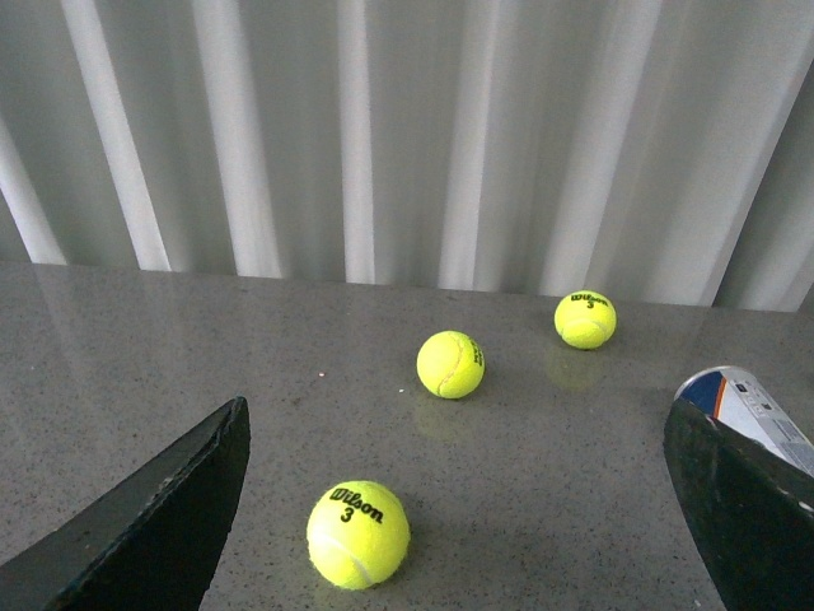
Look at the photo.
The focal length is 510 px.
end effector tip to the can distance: 362 mm
